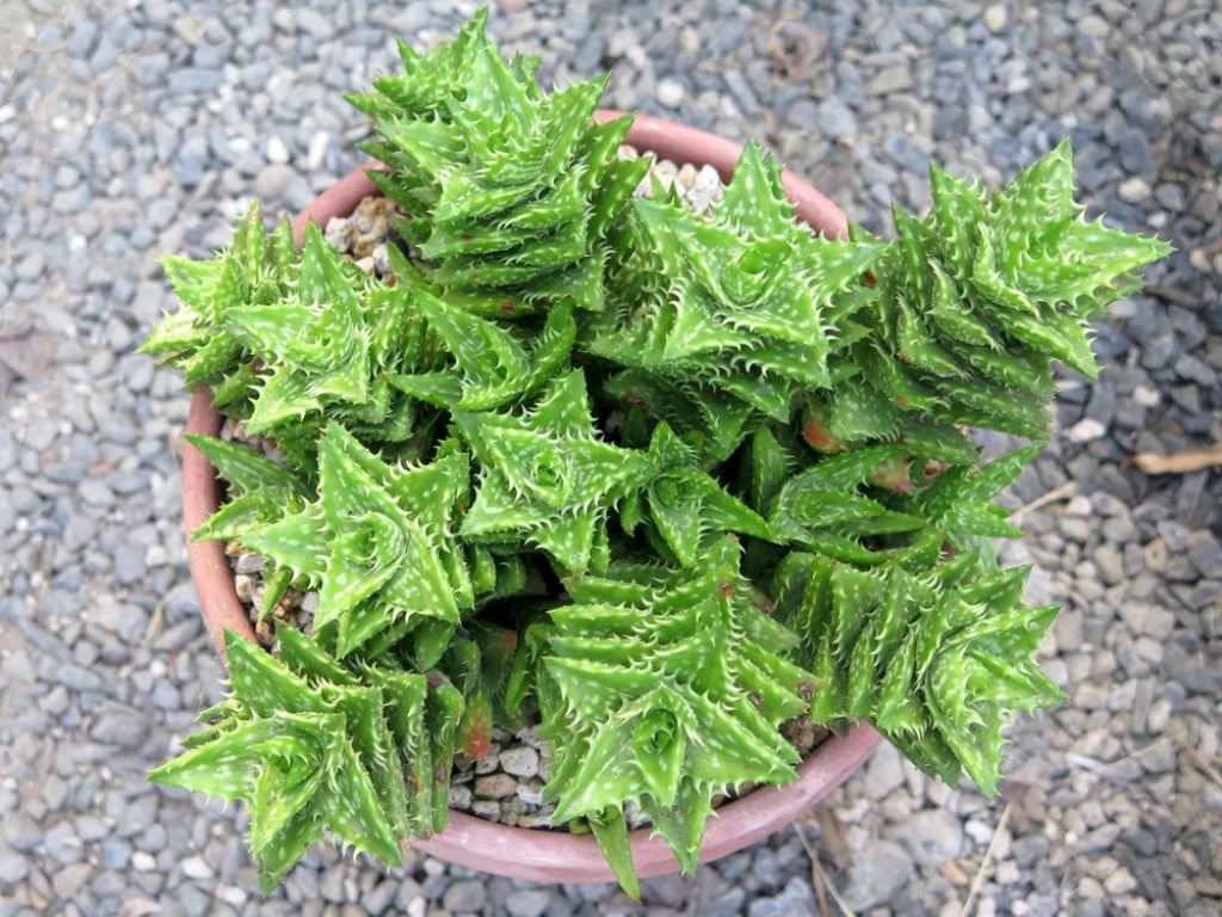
what is distance between the terracotta pot at (463, 826) and the potted plant at (613, 481)
(a) 0.213 m
(b) 0.143 m
(c) 0.317 m
(d) 0.096 m
b

how wide the terracotta pot at (463, 826) is?
(a) 0.249 m
(b) 0.530 m
a

Can I get the width of the potted plant at (613, 481)?
(a) 0.136 m
(b) 0.068 m
(c) 0.034 m
(d) 0.272 m
d

Need depth of the terracotta pot at (463, 826) from the camera.
(a) 0.338 m
(b) 0.633 m
b

Please tell me the depth of the potted plant at (613, 481) as seen from the camera.
(a) 0.561 m
(b) 0.316 m
a

